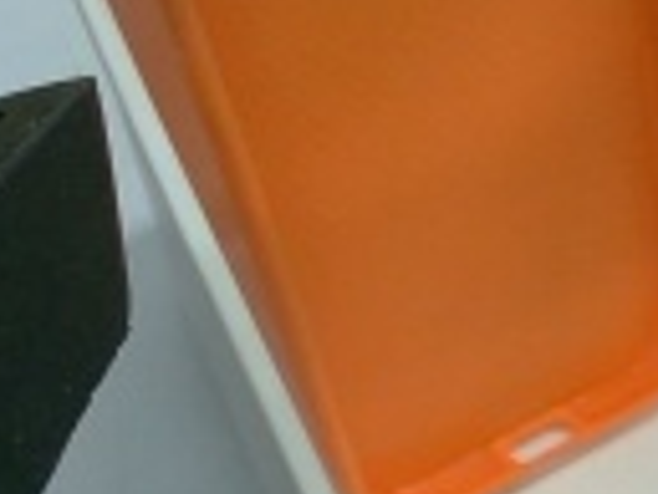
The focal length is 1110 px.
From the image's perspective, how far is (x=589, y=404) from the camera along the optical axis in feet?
0.667

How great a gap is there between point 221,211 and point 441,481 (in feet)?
0.230

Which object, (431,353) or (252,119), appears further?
(431,353)

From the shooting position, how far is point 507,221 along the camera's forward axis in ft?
0.588

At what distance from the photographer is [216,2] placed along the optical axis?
150 millimetres

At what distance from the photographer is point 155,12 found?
0.495ft

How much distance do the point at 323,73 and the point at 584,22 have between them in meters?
0.042

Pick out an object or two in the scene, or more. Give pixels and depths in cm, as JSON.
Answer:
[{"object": "orange phone case", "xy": [415, 89], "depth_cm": 16.4}]

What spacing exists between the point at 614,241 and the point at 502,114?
0.035 meters

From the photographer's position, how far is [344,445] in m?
0.183

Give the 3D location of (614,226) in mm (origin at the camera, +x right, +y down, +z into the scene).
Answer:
(50, -4, 187)

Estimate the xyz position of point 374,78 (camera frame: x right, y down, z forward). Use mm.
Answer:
(7, -24, 161)

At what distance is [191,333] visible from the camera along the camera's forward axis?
215 mm

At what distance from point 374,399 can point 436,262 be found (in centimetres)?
2.6

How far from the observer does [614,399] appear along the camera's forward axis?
20.3 cm

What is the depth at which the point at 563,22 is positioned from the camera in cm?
16.7
